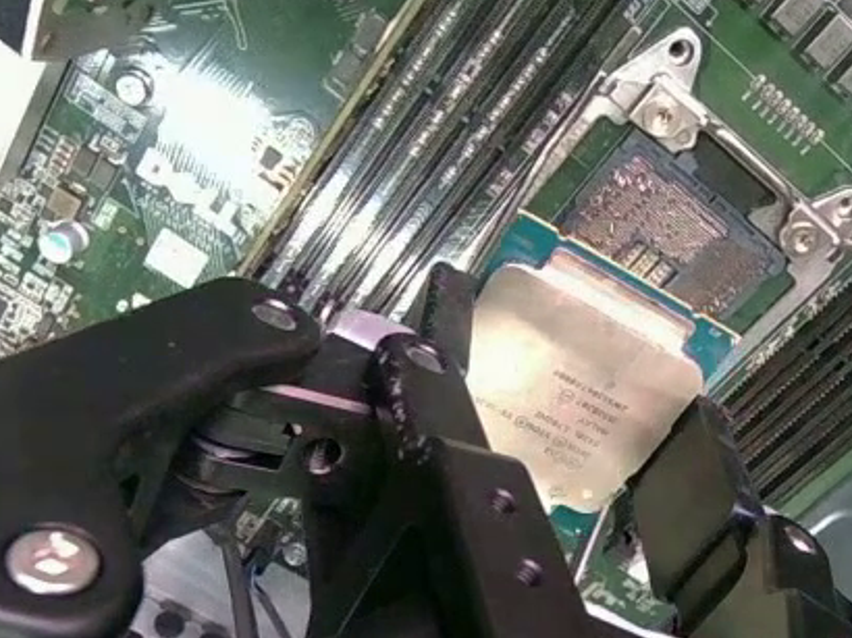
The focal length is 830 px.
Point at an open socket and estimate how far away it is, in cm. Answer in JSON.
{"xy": [674, 215], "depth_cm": 20.0}
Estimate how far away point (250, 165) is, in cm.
19.9
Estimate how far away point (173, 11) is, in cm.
18.1
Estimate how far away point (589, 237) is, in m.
0.204
